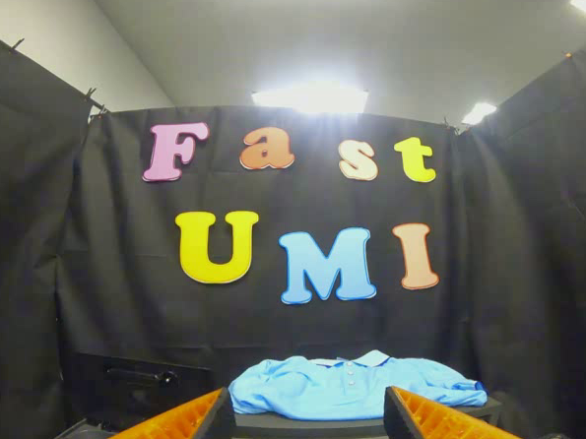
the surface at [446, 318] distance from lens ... 43 in.
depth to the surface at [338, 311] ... 44 in.
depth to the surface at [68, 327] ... 36 in.
